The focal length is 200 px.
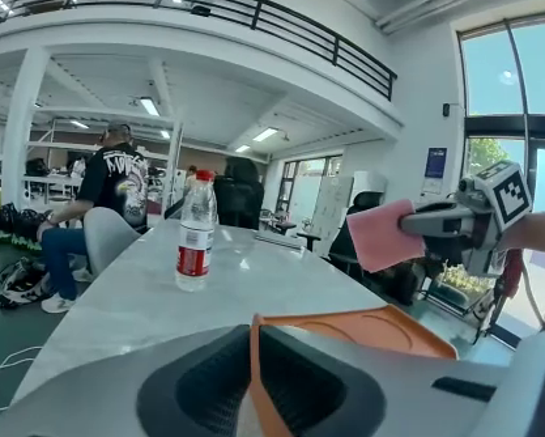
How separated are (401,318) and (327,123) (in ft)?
13.268

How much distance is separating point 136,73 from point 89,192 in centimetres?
299.1

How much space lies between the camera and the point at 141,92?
2.942m

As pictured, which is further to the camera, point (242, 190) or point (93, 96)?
point (93, 96)

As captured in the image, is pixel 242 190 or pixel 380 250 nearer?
pixel 380 250

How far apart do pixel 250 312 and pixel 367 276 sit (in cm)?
301.3

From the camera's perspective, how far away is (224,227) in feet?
3.200

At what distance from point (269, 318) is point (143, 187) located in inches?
46.43

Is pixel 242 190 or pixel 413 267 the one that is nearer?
pixel 242 190

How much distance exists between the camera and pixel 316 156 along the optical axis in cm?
471.8

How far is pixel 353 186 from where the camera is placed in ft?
11.051

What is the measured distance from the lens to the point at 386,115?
9.493ft

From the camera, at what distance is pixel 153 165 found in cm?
201.7

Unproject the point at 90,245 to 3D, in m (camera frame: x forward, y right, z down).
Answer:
(0.426, -0.514, 0.071)

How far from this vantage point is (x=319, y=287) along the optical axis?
0.508 m

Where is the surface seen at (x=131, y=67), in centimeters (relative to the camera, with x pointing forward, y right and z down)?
(218.0, -208.4, -237.9)

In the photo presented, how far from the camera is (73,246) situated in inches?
30.76

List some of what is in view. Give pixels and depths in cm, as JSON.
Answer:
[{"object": "box", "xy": [370, 330], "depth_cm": 23.0}]
